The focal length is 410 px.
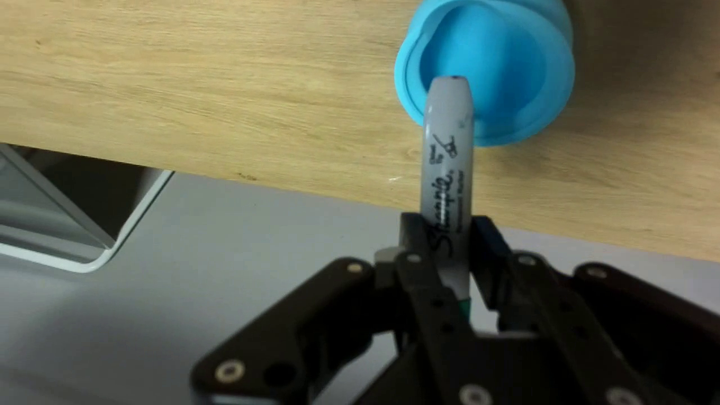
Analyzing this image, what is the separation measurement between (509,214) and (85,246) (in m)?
0.95

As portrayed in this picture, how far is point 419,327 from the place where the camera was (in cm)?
9.0

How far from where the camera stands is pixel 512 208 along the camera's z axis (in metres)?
0.42

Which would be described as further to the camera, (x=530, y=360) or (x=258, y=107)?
(x=258, y=107)

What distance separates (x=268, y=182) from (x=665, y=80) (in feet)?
1.32

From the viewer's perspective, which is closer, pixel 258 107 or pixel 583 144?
pixel 583 144

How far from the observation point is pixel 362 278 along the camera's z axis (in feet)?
0.38

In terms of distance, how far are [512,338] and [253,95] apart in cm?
36.4

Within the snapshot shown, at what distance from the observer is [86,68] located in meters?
0.44

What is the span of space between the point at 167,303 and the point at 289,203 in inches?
13.21

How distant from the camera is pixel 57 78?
0.47 meters

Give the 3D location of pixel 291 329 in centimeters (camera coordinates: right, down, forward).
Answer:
(-1.6, 2.9, 9.4)

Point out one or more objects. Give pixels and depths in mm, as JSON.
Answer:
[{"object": "marker", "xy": [449, 162], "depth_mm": 156}, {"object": "bowl", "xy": [521, 134], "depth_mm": 248}]

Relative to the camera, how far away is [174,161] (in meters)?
0.54

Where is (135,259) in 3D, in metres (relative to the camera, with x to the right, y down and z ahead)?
(-0.513, 0.126, 0.933)

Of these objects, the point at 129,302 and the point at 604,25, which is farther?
the point at 129,302

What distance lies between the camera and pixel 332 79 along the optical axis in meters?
0.36

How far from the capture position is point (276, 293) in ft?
2.77
